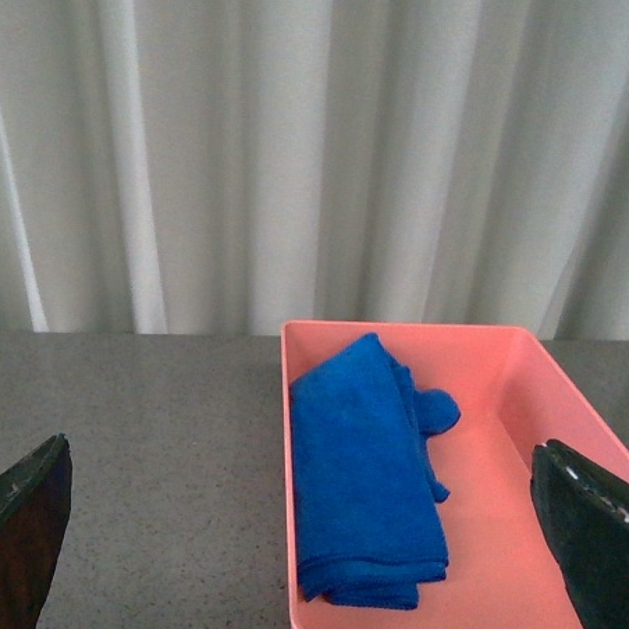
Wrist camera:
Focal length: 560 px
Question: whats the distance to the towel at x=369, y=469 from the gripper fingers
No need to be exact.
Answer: 342 millimetres.

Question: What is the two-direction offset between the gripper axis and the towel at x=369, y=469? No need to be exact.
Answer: Right: 84 millimetres, down: 233 millimetres.

